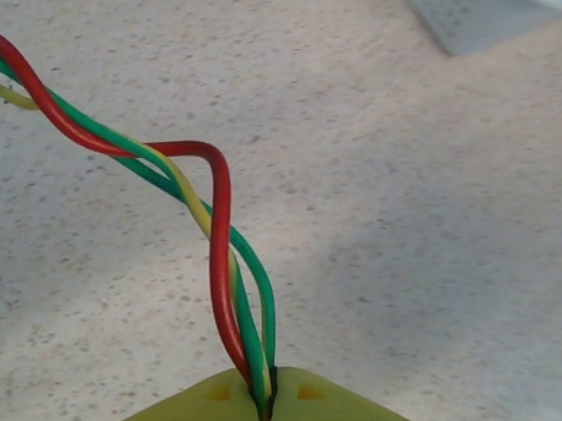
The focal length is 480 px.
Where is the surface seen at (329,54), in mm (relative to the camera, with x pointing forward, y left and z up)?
(378, -38, 122)

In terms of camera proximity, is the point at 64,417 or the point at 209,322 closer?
the point at 64,417

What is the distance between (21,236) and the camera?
260mm

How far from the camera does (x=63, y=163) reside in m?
0.284

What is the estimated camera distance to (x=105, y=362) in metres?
0.248

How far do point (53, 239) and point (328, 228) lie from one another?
6.68 inches

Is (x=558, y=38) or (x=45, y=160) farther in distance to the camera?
(x=558, y=38)

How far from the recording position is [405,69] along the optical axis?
395 millimetres

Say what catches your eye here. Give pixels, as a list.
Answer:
- cables (221, 234)

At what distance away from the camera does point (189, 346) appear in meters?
0.264

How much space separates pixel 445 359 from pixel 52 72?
31.4cm

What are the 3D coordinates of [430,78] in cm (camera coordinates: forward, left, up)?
(39.8, -12.2, 10.8)

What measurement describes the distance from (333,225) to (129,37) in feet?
0.637

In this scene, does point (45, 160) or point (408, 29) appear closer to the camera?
point (45, 160)

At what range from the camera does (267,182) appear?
318 mm

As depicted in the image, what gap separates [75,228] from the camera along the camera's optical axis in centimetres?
27.1

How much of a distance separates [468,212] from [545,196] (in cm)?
7.7

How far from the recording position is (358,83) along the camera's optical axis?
1.229ft
